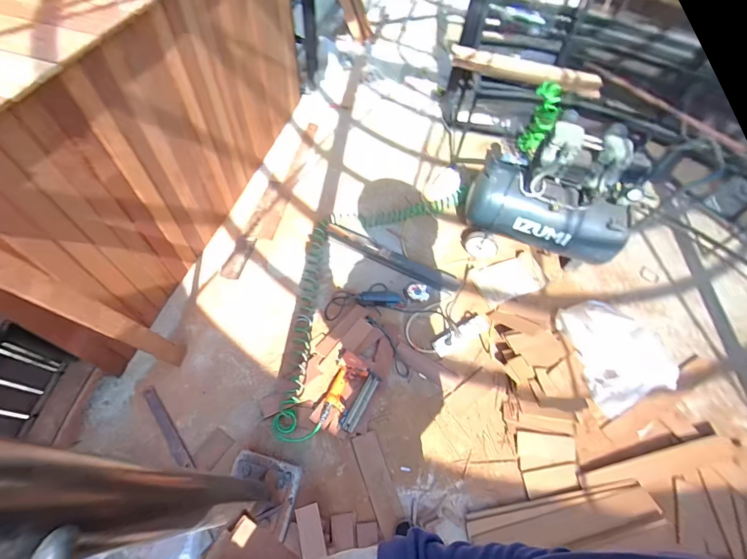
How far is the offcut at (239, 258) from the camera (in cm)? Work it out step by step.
Edge pixels: (249, 238), (227, 279)
Actual span ≈ 20.3 cm
Span in the image = √((249 − 227)² + (279 − 238)²) = 47 px
Focal length ≈ 350 px
Depth = focal length × actual span / span in the image = 350 × 20.3 / 47 = 151.2 cm
